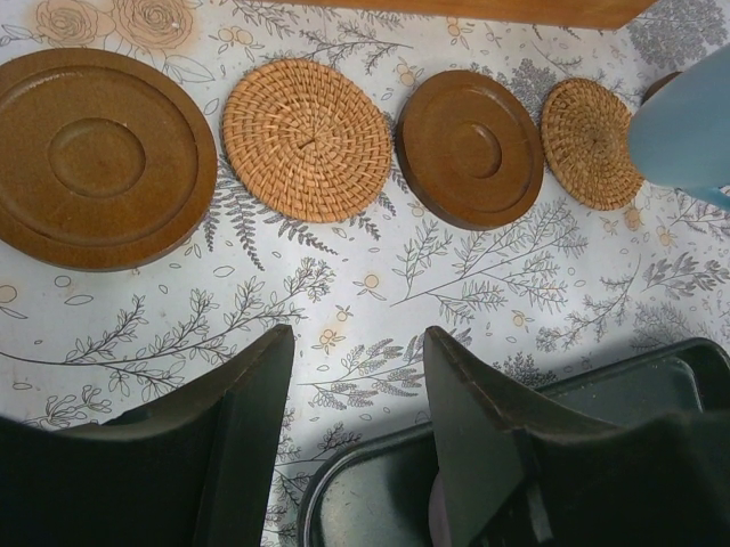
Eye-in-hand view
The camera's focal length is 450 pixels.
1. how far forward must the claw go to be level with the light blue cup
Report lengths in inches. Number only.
5.8
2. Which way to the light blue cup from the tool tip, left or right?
right
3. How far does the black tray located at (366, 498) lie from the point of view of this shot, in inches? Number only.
9.4
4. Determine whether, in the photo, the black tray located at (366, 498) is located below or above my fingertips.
below
